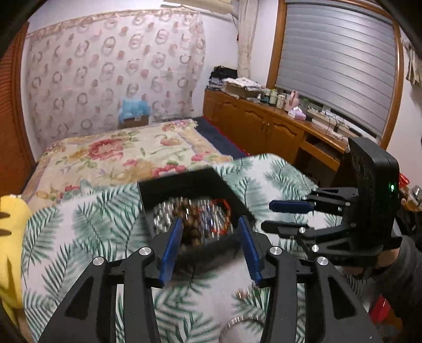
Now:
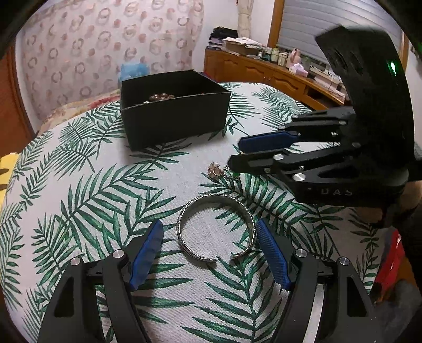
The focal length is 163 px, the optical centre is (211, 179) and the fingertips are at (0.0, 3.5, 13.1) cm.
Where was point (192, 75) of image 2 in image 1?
[206, 174]
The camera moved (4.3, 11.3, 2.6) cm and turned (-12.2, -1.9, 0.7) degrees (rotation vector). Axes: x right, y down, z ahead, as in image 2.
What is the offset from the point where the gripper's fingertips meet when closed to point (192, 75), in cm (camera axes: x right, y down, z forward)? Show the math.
In image 1: (206, 174)
Lens distortion: too large to triangulate
Estimated depth ≈ 23.8 cm
Right of the camera ≈ -3.3 cm
Down from the camera ≈ -18.0 cm
From the fingertips = (right, down, depth) - fingertips = (-3.3, -18.0, 23.8) - (0.0, 3.5, 13.1) = (-3.3, -21.5, 10.7) cm
Would closing now pinch that exact spot? no
